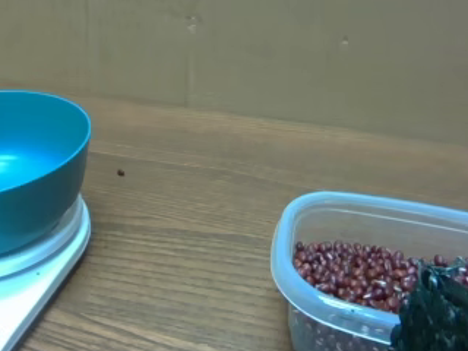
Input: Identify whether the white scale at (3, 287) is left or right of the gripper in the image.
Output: Looks like left.
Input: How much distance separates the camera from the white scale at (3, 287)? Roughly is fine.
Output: 313mm or so.
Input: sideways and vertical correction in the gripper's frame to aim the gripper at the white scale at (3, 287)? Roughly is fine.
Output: It's 118mm left and 160mm down.
